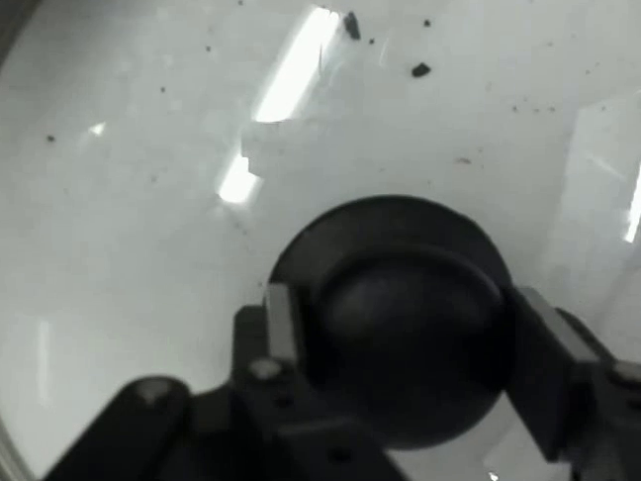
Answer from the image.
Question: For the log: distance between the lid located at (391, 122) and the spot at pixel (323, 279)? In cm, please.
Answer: roughly 6.2 centimeters

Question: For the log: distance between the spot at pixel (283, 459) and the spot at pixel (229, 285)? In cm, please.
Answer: roughly 11.4 centimeters

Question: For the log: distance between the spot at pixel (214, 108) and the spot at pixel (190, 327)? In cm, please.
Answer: roughly 6.4 centimeters

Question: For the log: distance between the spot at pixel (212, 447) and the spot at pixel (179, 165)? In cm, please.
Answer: roughly 10.7 centimeters

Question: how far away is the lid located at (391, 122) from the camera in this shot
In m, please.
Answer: roughly 0.203 meters

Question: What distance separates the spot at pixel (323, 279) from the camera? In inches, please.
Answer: roughly 6.3 inches

